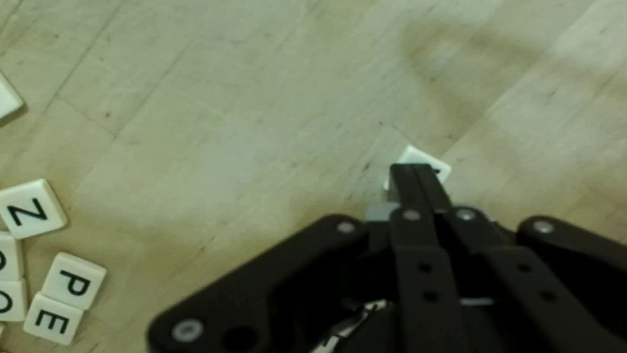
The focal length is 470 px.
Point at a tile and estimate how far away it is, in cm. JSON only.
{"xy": [428, 160], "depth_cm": 17.3}
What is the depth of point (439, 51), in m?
0.16
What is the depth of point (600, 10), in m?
0.16
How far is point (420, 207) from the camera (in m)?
0.13
